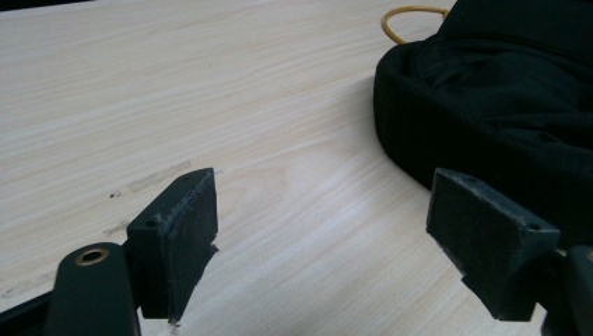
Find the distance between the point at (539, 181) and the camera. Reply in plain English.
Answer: Estimated at 15.6 centimetres.
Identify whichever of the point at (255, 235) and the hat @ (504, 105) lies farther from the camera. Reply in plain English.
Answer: Farther: the hat @ (504, 105)
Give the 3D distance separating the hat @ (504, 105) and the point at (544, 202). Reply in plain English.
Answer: They're about 8.9 centimetres apart.
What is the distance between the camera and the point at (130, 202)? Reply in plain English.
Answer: Around 18.0 centimetres.
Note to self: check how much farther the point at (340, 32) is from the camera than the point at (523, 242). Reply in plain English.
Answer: Estimated 29.6 centimetres.
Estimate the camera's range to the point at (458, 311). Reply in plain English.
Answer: About 15.2 centimetres.
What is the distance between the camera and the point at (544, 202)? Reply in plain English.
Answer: I'd say 15.8 centimetres.
